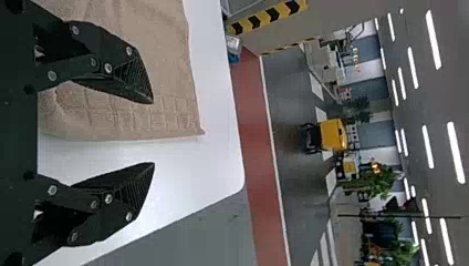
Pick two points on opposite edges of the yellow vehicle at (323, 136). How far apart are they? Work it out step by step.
Physical span ≈ 50.1 cm
Endpoints: (321, 122), (325, 148)
Apparent span = √((325 - 321)² + (148 - 122)²) = 26 px
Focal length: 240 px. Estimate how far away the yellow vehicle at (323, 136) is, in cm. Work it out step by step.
Distance from the camera = focal length · physical span / apparent span = 240 · 50.1 / 26 = 462.5 cm
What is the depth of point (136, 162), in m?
0.323
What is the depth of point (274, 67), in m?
3.829
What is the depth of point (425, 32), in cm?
555.5
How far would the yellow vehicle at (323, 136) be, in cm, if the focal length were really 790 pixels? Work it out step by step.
Distance from the camera = focal length · physical span / apparent span = 790 · 50.1 / 26 = 1522.3 cm
